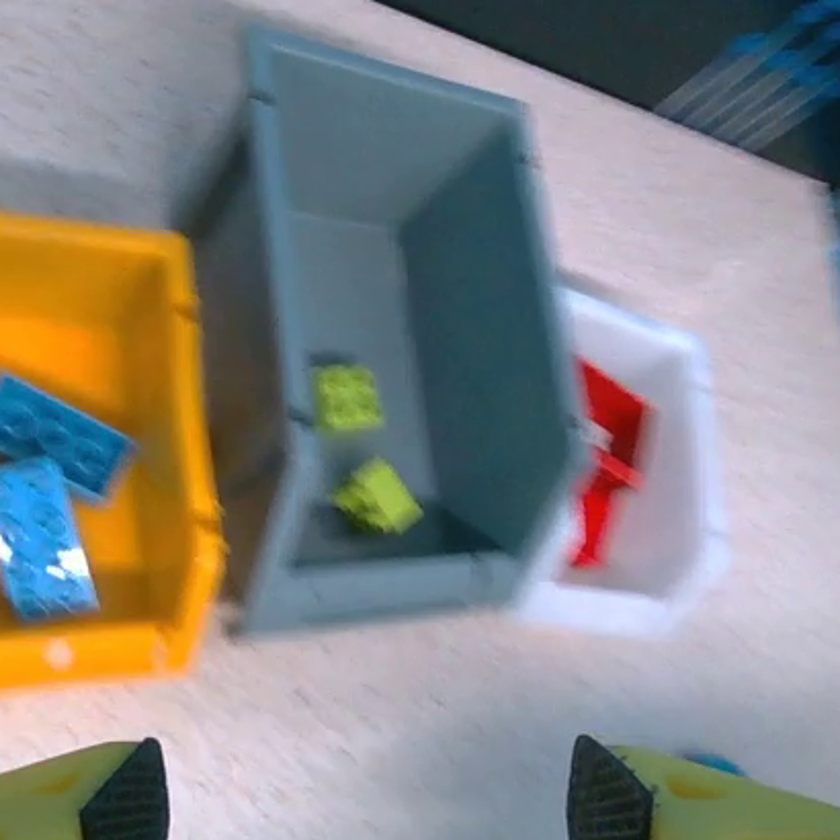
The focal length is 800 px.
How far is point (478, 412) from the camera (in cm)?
42.2
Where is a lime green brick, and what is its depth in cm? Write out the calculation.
Pixel: (347, 388)
Edges: (345, 366), (350, 429)
Span in pixels = sqrt((350 - 345)**2 + (429 - 366)**2) = 63 px
Real span ~ 3.3 cm
Distance = focal length * real span / span in pixels = 800 * 3.3 / 63 = 41.9 cm
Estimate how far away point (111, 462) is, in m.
0.355
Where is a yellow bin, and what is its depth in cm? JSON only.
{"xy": [82, 308], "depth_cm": 36.0}
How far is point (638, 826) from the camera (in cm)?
7.3
